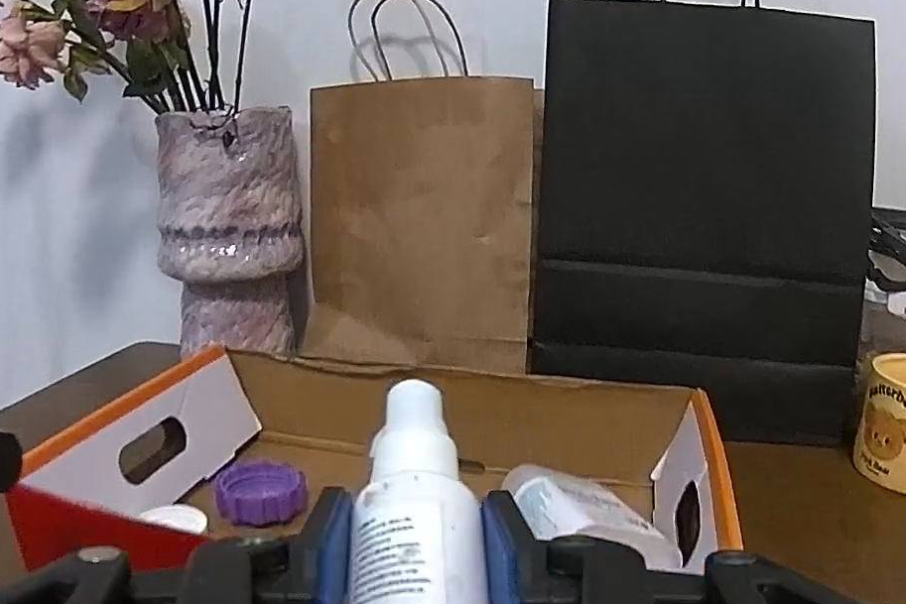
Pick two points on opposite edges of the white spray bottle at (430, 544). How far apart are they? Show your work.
Real span ~ 2.3 cm
Endpoints: (350, 544), (482, 544)
Span in the image = 482 - 350 = 132 px
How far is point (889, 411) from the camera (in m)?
0.436
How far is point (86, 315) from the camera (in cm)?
83.4
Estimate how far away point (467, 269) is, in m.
0.608
